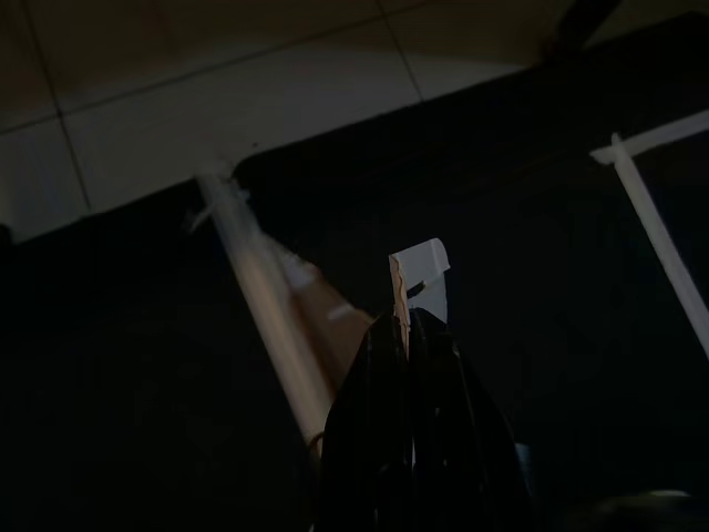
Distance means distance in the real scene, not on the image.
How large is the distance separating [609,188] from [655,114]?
190 mm

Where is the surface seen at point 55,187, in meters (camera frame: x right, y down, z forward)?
(-0.492, -0.128, 0.717)

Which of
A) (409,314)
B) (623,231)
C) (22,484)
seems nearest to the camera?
(409,314)

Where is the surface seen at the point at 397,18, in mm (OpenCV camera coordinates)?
(71, -471, 844)

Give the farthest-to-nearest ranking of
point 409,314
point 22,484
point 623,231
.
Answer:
1. point 623,231
2. point 22,484
3. point 409,314

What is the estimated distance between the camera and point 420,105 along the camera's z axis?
81.2 centimetres

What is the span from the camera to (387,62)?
0.825 meters

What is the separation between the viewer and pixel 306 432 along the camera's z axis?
2.223 ft

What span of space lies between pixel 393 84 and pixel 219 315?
50.9 centimetres

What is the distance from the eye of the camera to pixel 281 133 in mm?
776

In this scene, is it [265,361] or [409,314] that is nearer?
[409,314]

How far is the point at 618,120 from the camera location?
83.8 centimetres

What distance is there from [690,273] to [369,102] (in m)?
0.648

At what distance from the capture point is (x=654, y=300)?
776 millimetres

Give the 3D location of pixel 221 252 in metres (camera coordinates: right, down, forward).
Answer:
(-0.221, -0.023, 0.714)

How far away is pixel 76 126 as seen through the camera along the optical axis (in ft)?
2.450

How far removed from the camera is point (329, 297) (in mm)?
718

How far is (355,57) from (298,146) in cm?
21.1

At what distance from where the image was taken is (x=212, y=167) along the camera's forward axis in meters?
0.746

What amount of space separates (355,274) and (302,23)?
0.488 meters

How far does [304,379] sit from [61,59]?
0.699m

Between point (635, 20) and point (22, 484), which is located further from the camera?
point (635, 20)
